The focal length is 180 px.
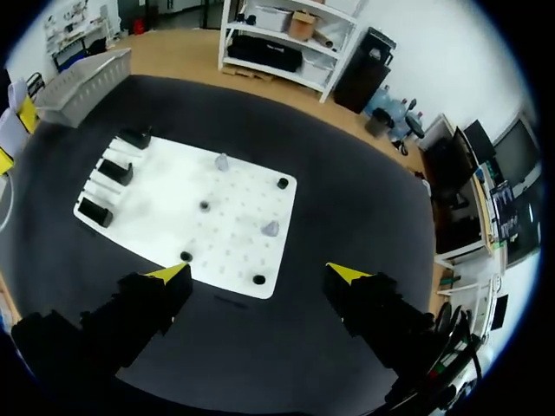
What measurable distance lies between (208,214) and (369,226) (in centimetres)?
23.5

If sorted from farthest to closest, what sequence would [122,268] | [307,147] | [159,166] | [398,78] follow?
[398,78], [307,147], [159,166], [122,268]

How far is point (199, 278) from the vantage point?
6.88 inches

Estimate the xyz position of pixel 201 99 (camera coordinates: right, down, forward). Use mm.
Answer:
(-118, -191, 288)

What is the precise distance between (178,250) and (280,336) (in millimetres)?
152

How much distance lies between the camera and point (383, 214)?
0.270 m

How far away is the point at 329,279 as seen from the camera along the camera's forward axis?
94 millimetres

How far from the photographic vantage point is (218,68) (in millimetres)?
1571

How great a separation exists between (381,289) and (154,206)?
0.226 meters

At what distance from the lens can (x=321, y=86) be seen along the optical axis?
1511 mm

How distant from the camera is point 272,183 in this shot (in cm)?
23.8

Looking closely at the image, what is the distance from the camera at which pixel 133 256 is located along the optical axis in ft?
0.552

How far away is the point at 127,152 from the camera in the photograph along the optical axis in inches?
8.20

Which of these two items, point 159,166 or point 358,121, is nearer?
point 159,166

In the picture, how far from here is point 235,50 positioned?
137.9 centimetres

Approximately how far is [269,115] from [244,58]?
1.770 m

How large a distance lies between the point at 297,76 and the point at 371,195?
1.749 meters

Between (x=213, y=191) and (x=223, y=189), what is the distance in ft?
0.039

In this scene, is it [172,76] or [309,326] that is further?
[172,76]

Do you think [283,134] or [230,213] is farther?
[283,134]

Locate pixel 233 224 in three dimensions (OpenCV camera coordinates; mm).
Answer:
(-36, 26, 205)

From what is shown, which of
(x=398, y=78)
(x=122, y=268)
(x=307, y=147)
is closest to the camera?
(x=122, y=268)

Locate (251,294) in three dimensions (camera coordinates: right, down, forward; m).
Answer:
(-0.015, 0.099, 0.180)
